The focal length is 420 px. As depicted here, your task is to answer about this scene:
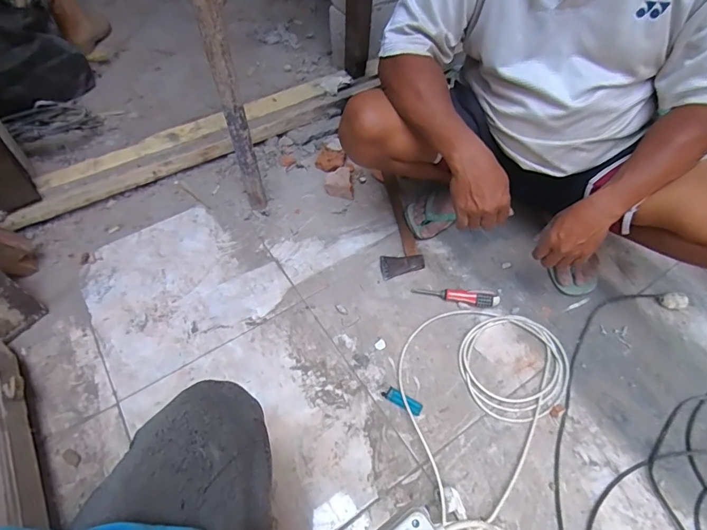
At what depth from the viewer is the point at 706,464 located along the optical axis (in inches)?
27.85

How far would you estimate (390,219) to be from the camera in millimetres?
1036

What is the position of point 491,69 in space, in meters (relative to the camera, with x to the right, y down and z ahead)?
(0.241, -0.341, 0.729)

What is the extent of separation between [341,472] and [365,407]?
0.117 m

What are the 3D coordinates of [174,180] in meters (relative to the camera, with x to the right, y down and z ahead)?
(-0.475, -0.224, 1.106)

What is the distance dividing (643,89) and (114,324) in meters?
1.092

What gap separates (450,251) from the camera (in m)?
0.983

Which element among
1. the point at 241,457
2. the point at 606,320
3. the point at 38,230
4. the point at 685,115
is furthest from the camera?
the point at 38,230

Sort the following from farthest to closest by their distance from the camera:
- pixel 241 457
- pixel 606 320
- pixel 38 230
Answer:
pixel 38 230, pixel 606 320, pixel 241 457

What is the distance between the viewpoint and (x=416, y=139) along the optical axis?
0.747 m

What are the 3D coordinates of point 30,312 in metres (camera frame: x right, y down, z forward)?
(-0.661, 0.098, 0.856)

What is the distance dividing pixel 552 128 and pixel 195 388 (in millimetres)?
695

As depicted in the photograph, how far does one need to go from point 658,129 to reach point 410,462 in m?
0.700

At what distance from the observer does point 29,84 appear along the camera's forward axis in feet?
3.936

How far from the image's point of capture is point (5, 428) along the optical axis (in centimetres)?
65.7

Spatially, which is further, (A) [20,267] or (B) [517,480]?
(A) [20,267]

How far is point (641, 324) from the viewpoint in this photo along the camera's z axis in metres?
0.865

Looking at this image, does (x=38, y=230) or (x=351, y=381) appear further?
(x=38, y=230)

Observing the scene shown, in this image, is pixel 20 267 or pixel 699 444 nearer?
pixel 699 444

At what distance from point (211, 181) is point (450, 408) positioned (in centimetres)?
79.8

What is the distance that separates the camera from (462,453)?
72.5cm

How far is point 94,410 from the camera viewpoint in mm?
771

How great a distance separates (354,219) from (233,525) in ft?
2.459
